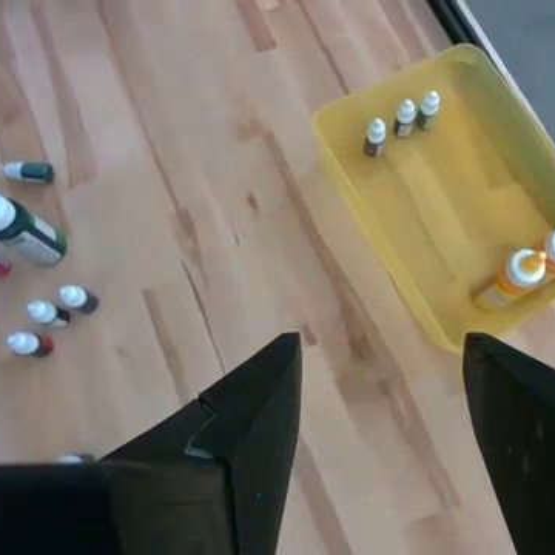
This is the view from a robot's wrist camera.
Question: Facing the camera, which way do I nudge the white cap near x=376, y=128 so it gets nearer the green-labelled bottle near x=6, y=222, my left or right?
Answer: right

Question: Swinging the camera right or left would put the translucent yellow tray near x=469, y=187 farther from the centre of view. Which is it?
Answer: left

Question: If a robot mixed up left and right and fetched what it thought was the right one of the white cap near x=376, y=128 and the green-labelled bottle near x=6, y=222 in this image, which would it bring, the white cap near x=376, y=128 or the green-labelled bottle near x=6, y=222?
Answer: the green-labelled bottle

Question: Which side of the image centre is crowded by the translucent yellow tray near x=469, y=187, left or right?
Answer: right

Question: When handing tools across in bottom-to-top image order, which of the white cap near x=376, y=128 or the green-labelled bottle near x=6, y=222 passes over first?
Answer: the green-labelled bottle

